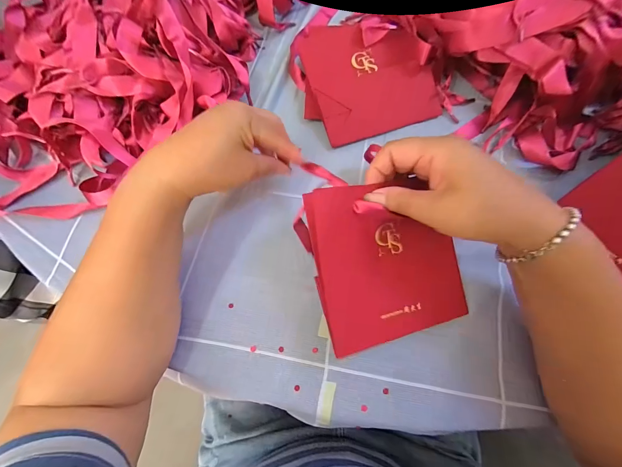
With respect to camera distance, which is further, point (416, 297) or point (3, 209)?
point (3, 209)

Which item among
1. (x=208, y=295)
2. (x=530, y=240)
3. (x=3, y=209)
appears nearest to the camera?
(x=530, y=240)

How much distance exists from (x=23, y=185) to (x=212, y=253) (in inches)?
9.71

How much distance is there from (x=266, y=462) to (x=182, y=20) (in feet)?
1.847

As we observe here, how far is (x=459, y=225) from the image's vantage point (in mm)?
207

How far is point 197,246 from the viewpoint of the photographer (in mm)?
308

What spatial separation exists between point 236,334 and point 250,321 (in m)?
0.017

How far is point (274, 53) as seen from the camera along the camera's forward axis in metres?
0.390

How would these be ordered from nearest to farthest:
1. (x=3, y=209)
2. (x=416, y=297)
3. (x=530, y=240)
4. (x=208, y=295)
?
1. (x=530, y=240)
2. (x=416, y=297)
3. (x=208, y=295)
4. (x=3, y=209)

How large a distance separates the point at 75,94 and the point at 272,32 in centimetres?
25.8

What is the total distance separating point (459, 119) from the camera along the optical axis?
0.344 meters

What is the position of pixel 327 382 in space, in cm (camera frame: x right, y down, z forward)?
(1.5, 13.7, 26.1)

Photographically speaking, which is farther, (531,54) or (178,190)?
(531,54)

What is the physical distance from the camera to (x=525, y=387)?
0.250m

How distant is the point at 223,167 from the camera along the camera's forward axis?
229 mm

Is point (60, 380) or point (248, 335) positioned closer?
point (60, 380)

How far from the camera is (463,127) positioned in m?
0.341

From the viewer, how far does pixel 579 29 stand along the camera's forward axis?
264 millimetres

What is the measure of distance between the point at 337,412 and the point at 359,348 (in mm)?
67

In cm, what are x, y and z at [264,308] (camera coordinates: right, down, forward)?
(-4.7, 7.5, 28.7)

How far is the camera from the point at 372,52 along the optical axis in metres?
0.344

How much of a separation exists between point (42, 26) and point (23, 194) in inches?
7.16

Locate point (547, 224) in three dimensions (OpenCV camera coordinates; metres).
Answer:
(0.152, -0.006, 0.183)
